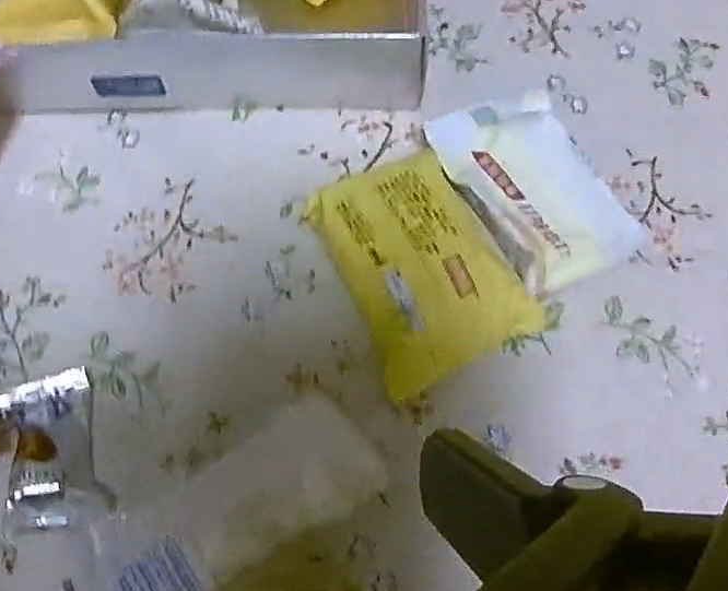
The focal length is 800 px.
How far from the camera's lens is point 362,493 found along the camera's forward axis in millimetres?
258

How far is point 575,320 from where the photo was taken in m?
0.30

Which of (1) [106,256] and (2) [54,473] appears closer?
(2) [54,473]

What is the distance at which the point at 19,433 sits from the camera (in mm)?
276

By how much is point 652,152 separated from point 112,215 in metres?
0.23

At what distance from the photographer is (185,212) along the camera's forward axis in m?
0.32

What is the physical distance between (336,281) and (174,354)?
0.07 m

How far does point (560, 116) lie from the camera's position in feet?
1.12

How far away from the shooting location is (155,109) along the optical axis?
34.4cm

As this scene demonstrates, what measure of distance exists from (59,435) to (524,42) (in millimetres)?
263

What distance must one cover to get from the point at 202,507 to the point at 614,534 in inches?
7.14

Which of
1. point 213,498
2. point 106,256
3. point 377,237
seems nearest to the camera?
point 213,498

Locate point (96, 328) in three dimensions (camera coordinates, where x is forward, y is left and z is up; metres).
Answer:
(0.300, 0.102, -0.013)

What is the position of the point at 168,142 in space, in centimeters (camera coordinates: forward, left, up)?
(33.6, 8.2, 6.5)

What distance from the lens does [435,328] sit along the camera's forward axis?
27.6cm

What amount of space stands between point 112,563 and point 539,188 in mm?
206

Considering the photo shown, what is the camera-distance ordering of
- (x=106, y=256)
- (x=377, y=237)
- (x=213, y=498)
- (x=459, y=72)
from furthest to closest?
(x=459, y=72), (x=106, y=256), (x=377, y=237), (x=213, y=498)

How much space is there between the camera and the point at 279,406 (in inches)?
11.15

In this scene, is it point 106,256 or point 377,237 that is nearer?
point 377,237

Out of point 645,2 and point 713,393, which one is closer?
point 713,393

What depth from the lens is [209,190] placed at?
0.32m

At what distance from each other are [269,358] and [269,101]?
0.11 m

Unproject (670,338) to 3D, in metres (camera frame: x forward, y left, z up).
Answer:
(0.299, -0.120, -0.017)
